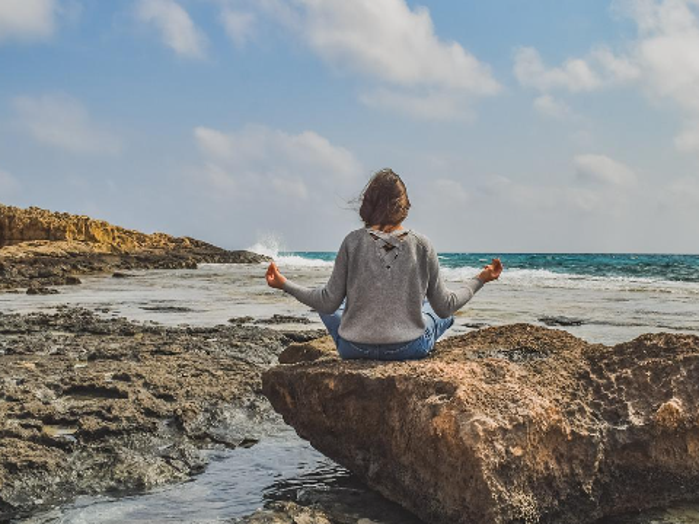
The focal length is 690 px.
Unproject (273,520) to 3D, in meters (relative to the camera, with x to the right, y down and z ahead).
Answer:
(-0.36, 1.20, 3.21)

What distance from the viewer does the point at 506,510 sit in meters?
3.05

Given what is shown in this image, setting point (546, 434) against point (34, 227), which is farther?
point (34, 227)

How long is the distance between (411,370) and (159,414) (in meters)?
2.15

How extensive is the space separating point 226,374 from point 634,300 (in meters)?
13.9

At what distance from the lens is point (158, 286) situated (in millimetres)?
20562

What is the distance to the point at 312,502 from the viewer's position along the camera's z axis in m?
3.55

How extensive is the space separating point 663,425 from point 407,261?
1.58 meters

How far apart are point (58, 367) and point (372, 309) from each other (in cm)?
375

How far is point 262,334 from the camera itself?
350 inches

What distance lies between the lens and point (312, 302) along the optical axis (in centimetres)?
408

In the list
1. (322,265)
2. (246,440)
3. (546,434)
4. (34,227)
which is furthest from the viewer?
(322,265)

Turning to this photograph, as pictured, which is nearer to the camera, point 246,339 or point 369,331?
point 369,331

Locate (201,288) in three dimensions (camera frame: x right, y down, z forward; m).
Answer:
(-4.22, 0.77, 19.70)

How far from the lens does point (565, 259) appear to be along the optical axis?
74754mm

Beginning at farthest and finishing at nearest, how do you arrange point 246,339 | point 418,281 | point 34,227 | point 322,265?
point 322,265
point 34,227
point 246,339
point 418,281

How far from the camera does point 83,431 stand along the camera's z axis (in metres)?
4.37

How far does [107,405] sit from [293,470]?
1.58 metres

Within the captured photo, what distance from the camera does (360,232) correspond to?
3.96m

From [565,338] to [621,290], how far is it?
1907 centimetres

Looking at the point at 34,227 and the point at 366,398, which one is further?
the point at 34,227

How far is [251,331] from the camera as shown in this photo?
361 inches

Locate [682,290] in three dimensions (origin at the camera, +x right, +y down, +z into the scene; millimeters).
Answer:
(10647, 910, 21904)
